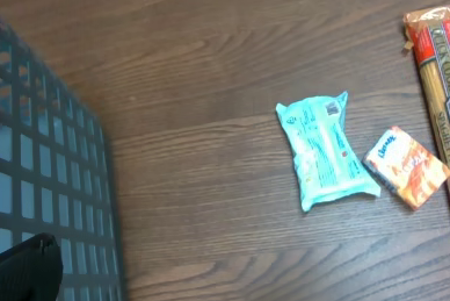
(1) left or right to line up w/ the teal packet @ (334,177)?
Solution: Right.
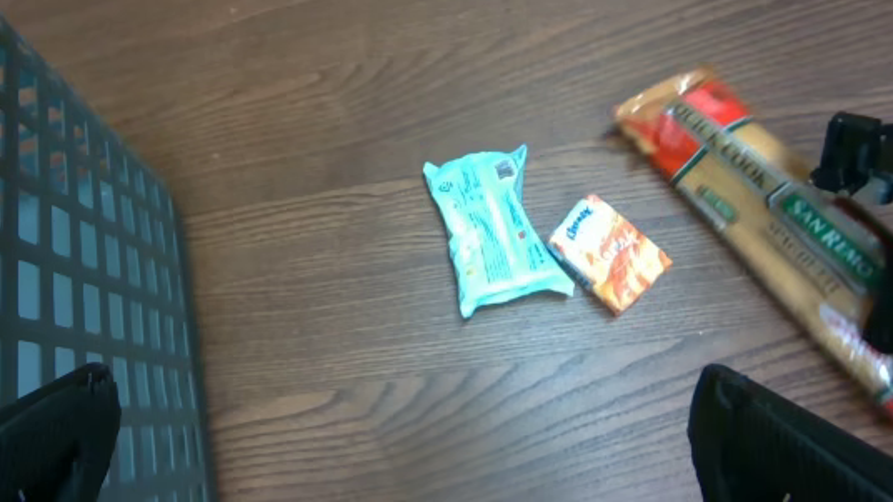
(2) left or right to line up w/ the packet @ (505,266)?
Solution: Right.
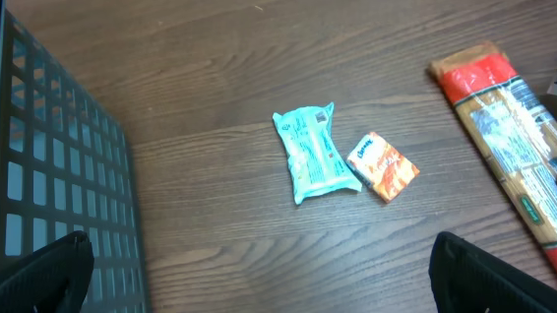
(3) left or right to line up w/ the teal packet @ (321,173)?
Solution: Right.
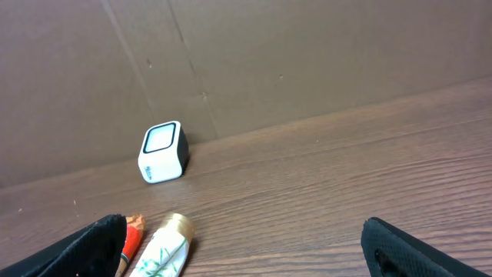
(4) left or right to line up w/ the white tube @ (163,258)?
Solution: Left.
